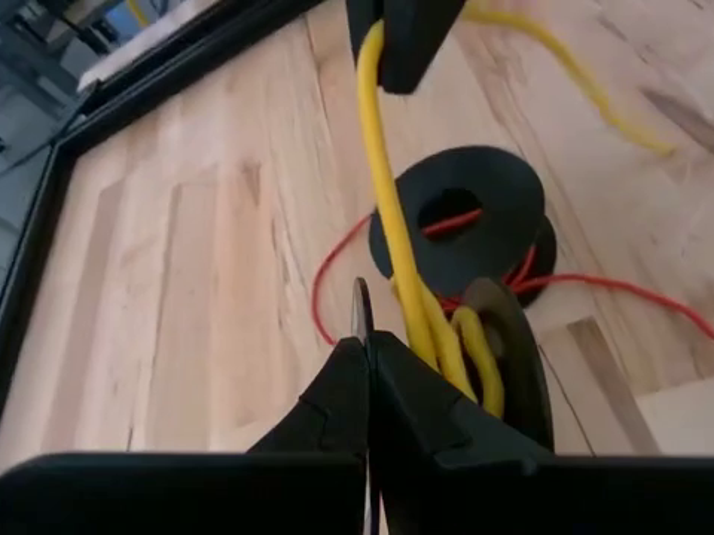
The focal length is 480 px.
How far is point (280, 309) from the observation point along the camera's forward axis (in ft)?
0.808

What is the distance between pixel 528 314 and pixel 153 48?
43.6 cm

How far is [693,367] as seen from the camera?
0.158 m

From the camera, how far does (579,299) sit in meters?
0.184

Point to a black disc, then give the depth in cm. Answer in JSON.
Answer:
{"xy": [472, 223], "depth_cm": 18.5}

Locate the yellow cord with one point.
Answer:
(400, 237)

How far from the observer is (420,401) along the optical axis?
0.072 m

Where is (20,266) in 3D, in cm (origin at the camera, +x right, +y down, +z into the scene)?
(-27.4, -0.1, 37.1)

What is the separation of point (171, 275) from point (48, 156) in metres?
0.261

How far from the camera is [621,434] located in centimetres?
15.8

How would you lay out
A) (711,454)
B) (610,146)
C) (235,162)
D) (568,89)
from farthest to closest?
(235,162), (568,89), (610,146), (711,454)

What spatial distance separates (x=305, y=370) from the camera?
8.71 inches

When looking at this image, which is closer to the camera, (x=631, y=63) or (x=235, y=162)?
(x=631, y=63)

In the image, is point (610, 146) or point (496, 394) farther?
point (610, 146)

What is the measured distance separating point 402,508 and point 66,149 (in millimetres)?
500

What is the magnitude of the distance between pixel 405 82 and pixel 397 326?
0.115 m

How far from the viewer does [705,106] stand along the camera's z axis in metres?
0.199

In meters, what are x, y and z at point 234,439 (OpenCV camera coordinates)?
(-0.058, 0.080, 0.220)

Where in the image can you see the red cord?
(598, 283)

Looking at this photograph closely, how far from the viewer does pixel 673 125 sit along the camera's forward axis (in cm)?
20.2
